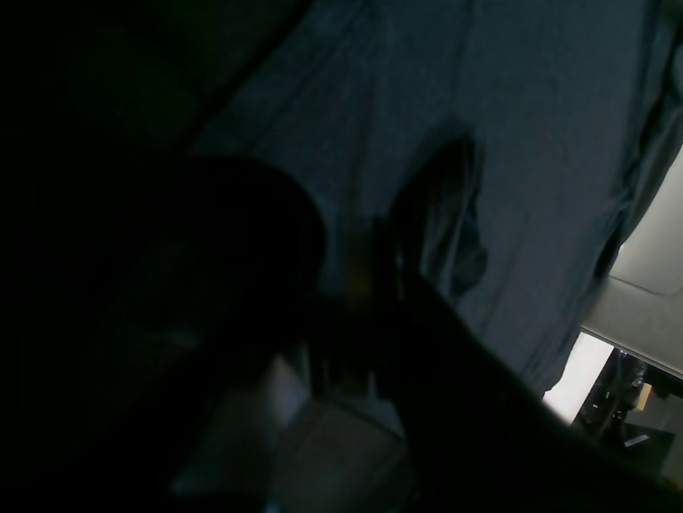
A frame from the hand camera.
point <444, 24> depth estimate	0.174 meters
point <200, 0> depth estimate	0.108 meters
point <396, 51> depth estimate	0.161 meters
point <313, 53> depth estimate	0.136 meters
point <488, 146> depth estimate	0.238 meters
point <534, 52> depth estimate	0.233 meters
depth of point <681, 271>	0.714 meters
